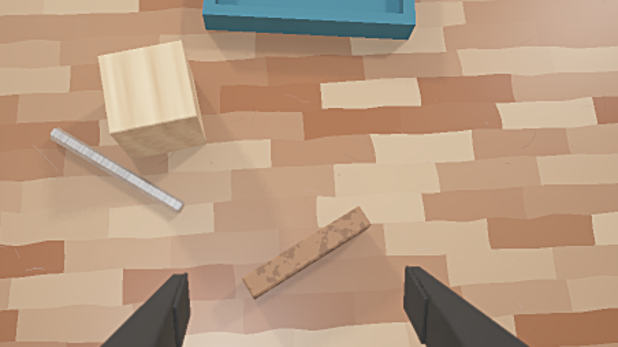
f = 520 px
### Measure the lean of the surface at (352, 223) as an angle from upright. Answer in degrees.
90 degrees.

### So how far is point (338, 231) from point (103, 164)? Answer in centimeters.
10.7 cm.

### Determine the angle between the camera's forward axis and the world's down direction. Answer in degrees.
17 degrees.

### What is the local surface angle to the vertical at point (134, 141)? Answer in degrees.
0 degrees.

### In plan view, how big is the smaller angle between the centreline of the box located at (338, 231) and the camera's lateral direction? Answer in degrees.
32 degrees.

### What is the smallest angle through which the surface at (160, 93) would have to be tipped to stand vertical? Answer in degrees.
90 degrees.

